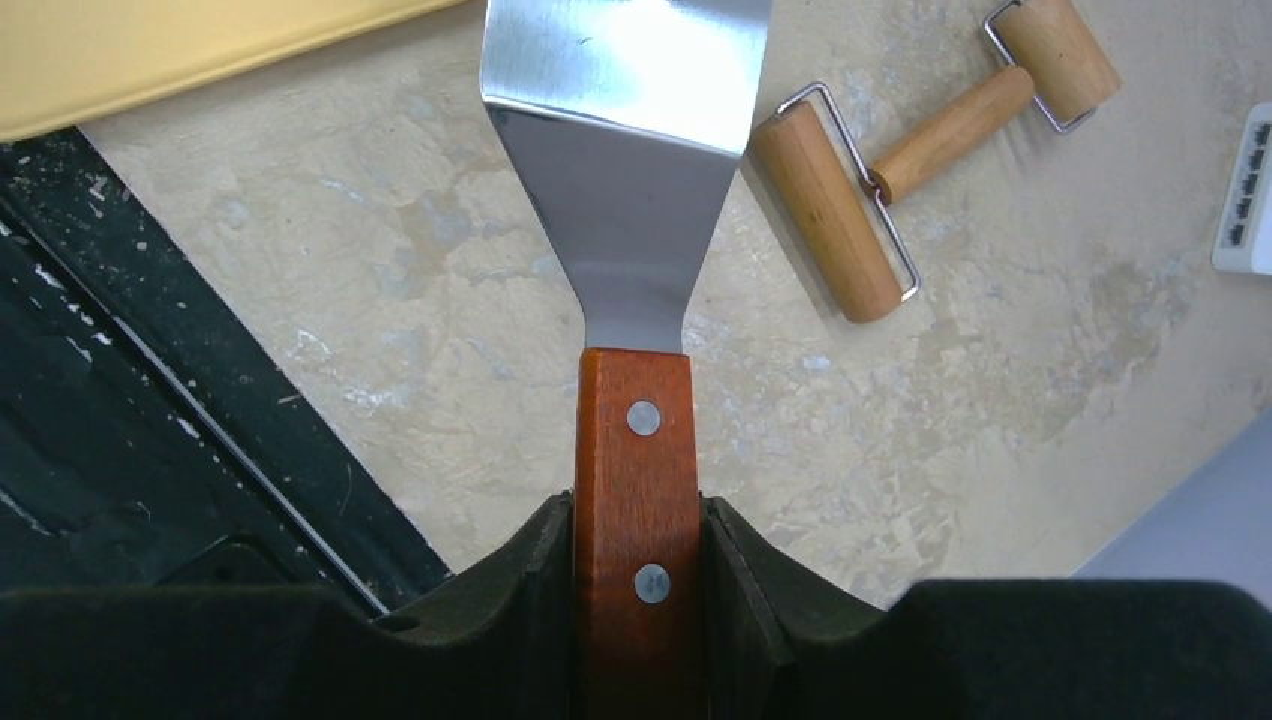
Prompt: Compared to the wooden roller at (792, 143), is the yellow tray at (99, 56) more to the left or to the right in this photo? Return JSON.
Response: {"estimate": "left"}

Prompt: I need to know whether the wooden roller at (792, 143) is narrow enough for fingers that open to 12 millimetres. Is it? Return JSON.
Response: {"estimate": false}

